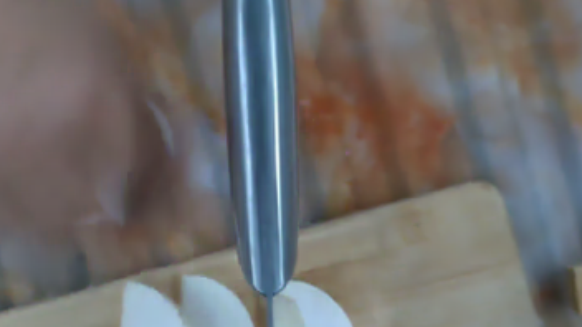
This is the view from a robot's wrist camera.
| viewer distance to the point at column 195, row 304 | 340 millimeters |
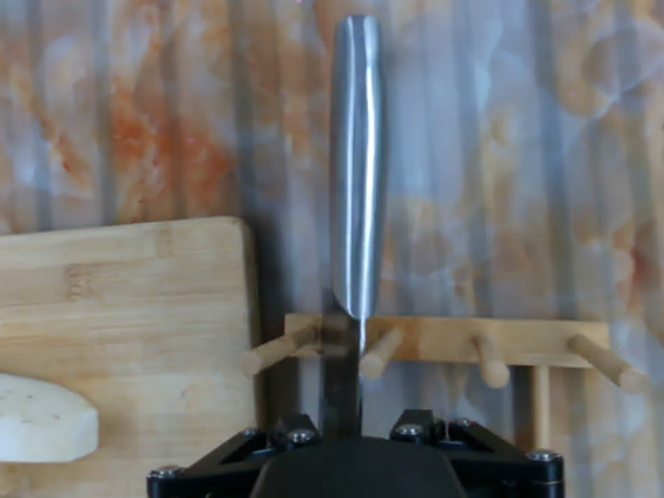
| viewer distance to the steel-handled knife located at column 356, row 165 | 238 millimeters |
